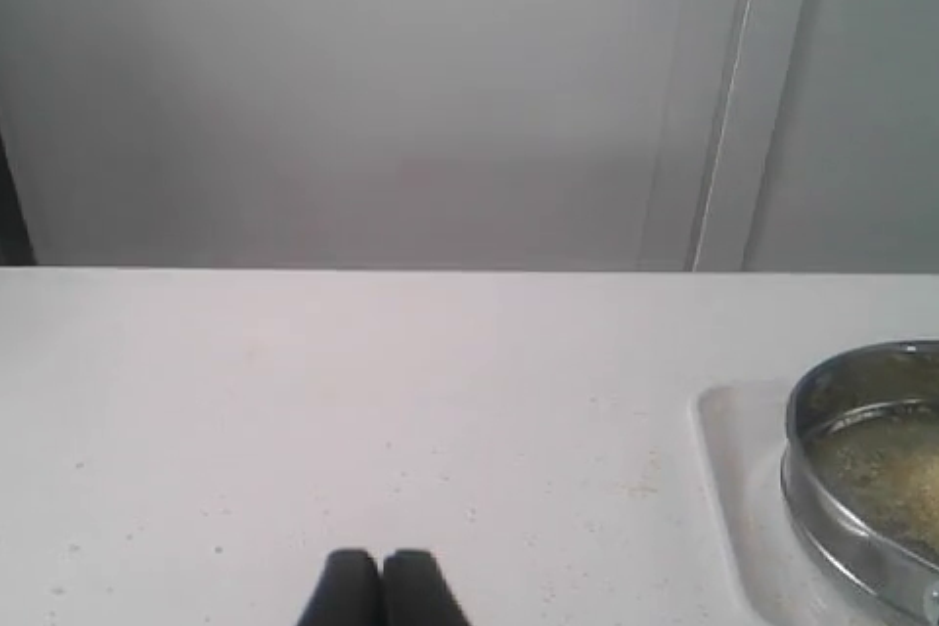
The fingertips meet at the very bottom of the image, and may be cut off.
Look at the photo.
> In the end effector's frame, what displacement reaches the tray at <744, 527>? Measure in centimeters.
19.2 cm right / 18.0 cm down / 33.3 cm forward
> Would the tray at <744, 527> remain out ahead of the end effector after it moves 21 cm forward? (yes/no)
Yes
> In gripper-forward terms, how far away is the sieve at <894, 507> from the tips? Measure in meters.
0.322 m
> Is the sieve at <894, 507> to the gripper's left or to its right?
Right
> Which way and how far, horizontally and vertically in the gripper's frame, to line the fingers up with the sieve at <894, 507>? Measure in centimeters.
25.9 cm right / 16.3 cm down
